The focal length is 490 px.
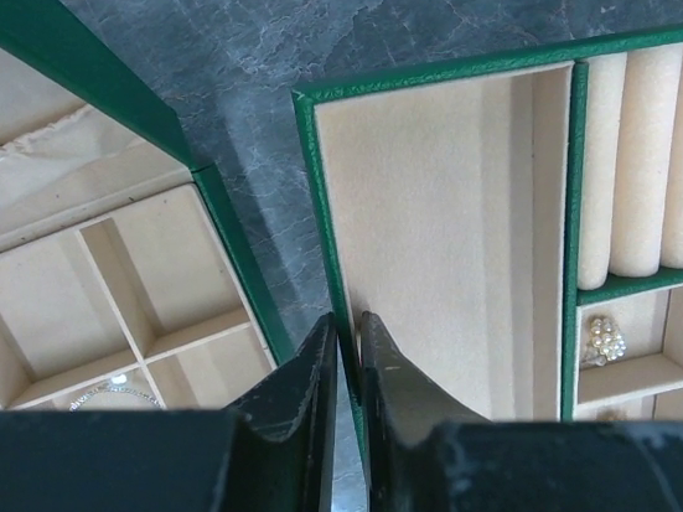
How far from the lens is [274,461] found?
43 millimetres

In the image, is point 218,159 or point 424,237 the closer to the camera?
point 424,237

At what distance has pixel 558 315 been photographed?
0.460 ft

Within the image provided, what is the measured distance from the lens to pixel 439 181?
0.431 feet

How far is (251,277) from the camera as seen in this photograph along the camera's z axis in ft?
0.87

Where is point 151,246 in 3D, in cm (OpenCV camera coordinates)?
(-11.0, -0.6, 28.4)

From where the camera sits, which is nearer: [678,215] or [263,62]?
[678,215]

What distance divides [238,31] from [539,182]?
0.20 metres

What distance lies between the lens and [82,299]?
28.6cm

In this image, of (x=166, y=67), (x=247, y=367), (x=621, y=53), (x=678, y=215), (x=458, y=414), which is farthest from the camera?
(x=247, y=367)

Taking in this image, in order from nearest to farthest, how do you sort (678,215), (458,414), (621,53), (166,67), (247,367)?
(458,414) → (621,53) → (678,215) → (166,67) → (247,367)

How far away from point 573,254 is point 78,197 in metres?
0.20

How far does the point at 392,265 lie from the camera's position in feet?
0.46

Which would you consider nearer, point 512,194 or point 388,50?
point 512,194

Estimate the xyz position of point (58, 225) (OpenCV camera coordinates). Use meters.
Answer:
(-0.129, -0.014, 0.224)

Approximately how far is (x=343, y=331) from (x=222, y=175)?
0.18m

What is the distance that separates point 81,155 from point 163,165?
0.125 feet

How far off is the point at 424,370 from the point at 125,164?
160mm

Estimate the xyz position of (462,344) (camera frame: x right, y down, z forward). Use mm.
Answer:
(39, 28, 154)

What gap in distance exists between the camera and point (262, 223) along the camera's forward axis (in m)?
0.29

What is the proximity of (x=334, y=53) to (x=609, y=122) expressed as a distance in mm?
184

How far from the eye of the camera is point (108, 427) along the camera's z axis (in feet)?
0.11

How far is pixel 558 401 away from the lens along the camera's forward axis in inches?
6.03
